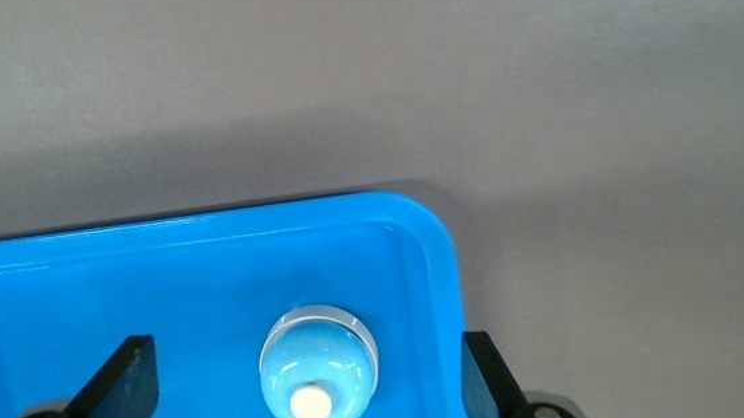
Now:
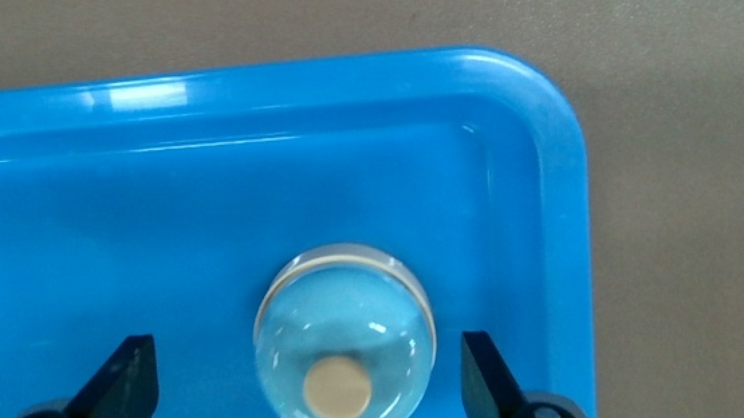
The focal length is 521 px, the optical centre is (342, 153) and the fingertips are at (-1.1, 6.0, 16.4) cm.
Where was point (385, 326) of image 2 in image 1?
[340, 362]
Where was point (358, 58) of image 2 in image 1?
[310, 201]
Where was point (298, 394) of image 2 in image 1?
[287, 407]
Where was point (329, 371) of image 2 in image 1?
[305, 392]
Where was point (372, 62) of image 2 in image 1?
[319, 203]
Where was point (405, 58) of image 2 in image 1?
[339, 199]
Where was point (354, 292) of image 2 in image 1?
[321, 341]
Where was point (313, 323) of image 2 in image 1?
[295, 362]
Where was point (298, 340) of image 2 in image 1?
[286, 373]
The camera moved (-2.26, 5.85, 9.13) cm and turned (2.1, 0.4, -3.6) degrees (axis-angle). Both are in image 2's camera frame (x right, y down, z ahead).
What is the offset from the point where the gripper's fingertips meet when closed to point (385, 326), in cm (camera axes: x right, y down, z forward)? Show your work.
In image 1: (340, 362)
Lens distortion: small
Without the rotation = (340, 362) rotated by (-2.1, -0.4, 3.6) degrees = (322, 384)
Shift in x = 322 - 385 = -63 px
Pixels from centre = 322 - 342 = -20 px
Depth = (focal length * move right - pixels from centre * move ahead) / shift = (521 * (-2.26) - (-20) * 9.13) / (-63) = (-1177.46 - (-182.6)) / (-63) = -994.86 / (-63) = 15.8 cm
Right of the camera = (x - centre x) * depth / focal length = (385 - 342) * 15.8 / 521 = 1.3 cm
Down from the camera = (y - centre y) * depth / focal length = (326 - 153) * 15.8 / 521 = 5.2 cm
From the fingertips = (right, down, depth) - fingertips = (1.3, 5.2, 15.8) - (-1.1, 6.0, 16.4) = (2.4, -0.8, -0.6) cm
Between the fingers? maybe
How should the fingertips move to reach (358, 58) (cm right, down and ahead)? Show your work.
In image 1: (310, 201)
Lens distortion: small
Without the rotation = (310, 201) rotated by (-2.1, -0.4, 3.6) degrees = (303, 218)
Shift in y = 218 - 58 = 160 px
Pixels from centre = 218 - 153 = 65 px
Depth = (focal length * move down - pixels from centre * move ahead) / shift = (521 * 5.85 - 65 * 9.13) / 160 = (3047.85 - 593.45) / 160 = 2454.4 / 160 = 15.3 cm
Right of the camera = (x - centre x) * depth / focal length = (358 - 342) * 15.3 / 521 = 0.5 cm
Down from the camera = (y - centre y) * depth / focal length = (58 - 153) * 15.3 / 521 = -2.8 cm
From the fingertips = (right, down, depth) - fingertips = (0.5, -2.8, 15.3) - (-1.1, 6.0, 16.4) = (1.6, -8.8, -1.1) cm
Between the fingers? no
